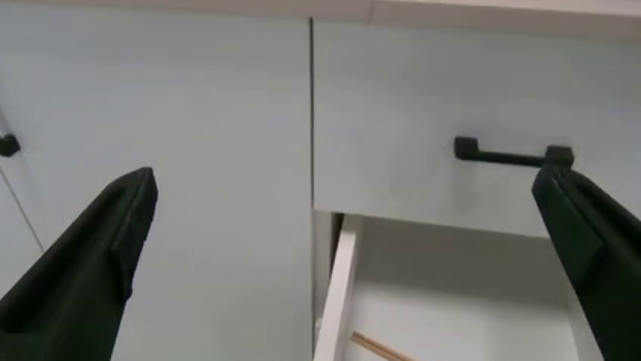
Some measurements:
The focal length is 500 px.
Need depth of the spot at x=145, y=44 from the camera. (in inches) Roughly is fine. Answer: About 18 in
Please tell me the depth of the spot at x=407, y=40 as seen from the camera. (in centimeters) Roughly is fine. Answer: About 42 cm
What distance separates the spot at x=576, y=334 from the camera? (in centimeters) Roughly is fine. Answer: About 62 cm
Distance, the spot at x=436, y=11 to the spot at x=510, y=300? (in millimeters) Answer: About 438 mm
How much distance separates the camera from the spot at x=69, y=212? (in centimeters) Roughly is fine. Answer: About 62 cm
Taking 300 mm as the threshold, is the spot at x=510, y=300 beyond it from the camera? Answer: Yes
